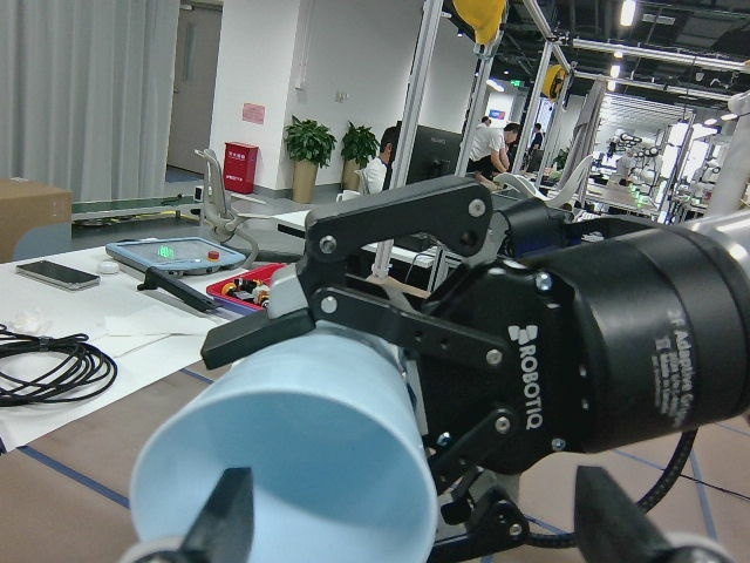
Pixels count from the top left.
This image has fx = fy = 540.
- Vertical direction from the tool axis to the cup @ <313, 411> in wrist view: up
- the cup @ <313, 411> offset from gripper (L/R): left 1.2 inches
